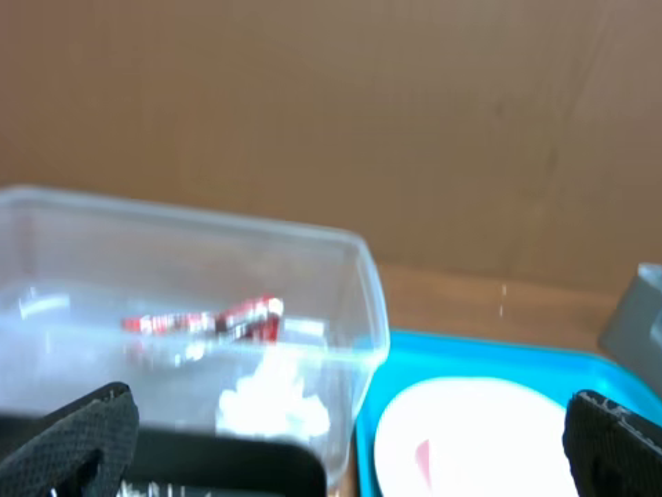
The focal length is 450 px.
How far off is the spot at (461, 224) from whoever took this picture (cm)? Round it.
63
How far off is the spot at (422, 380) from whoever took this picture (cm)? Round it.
41
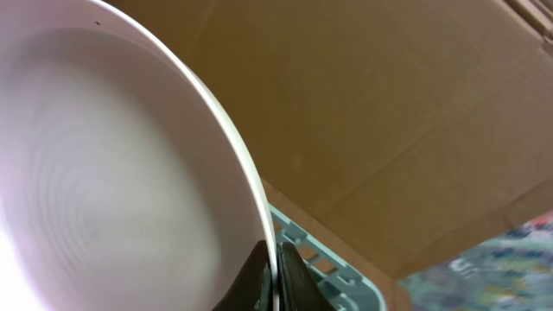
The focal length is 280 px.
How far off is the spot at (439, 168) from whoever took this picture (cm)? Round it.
41
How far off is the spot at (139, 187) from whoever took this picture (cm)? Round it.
12
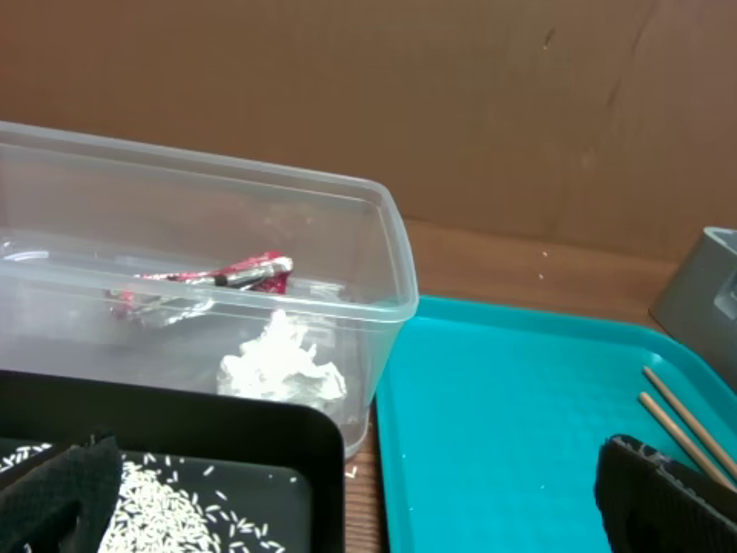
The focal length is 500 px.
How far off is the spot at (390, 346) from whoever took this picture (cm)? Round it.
27
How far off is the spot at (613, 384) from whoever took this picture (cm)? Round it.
41
